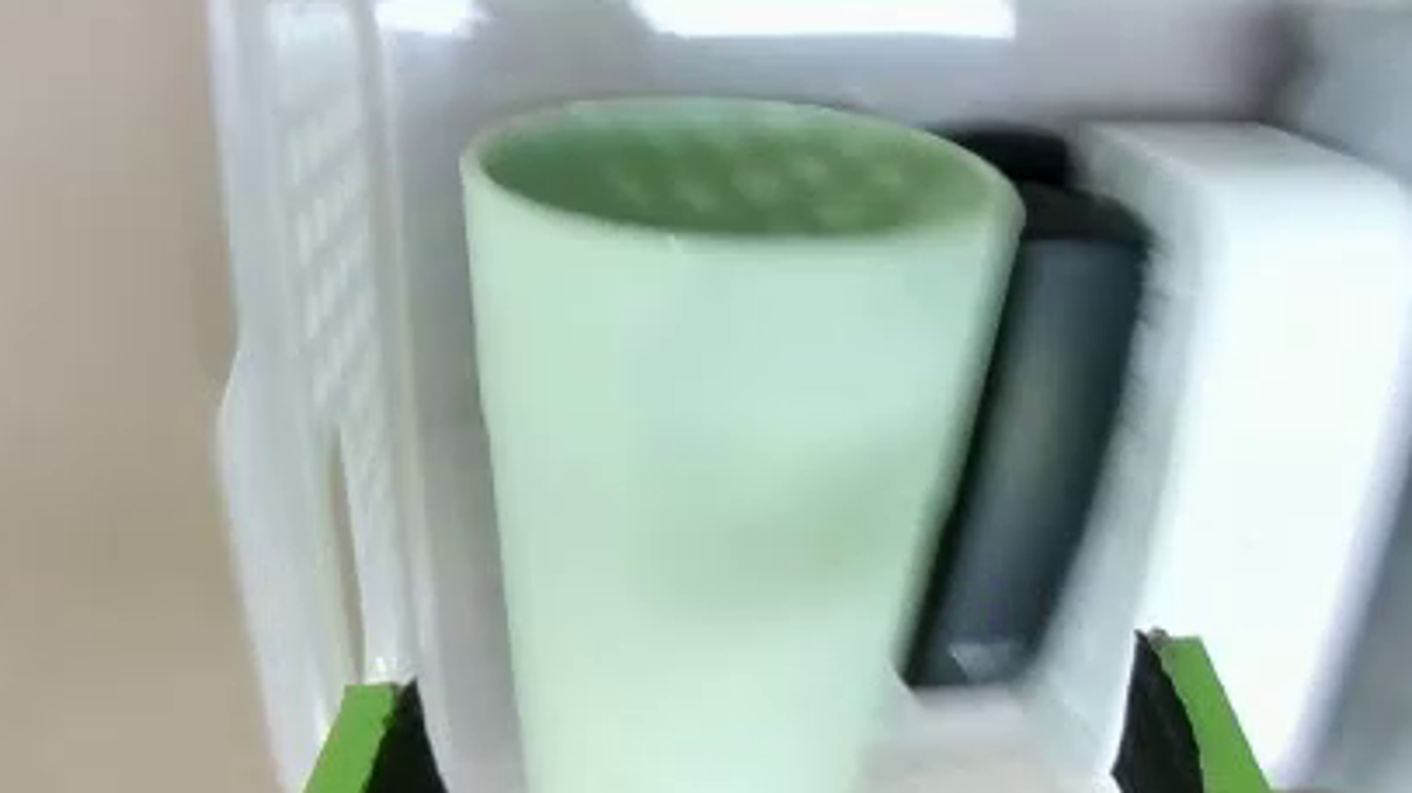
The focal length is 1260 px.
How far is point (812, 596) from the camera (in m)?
0.191
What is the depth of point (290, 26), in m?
0.164
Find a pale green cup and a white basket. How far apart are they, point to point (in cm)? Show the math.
Pale green cup: pixel (732, 293), depth ≈ 16.6 cm
White basket: pixel (377, 43), depth ≈ 23.2 cm
Offset across the image ≈ 8.1 cm
Depth offset = 23.2 - 16.6 = 6.6 cm
Total distance = √(offset across the image² + depth offset²) = √(8.1² + 6.6²) = 10.4 cm
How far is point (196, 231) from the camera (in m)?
0.243
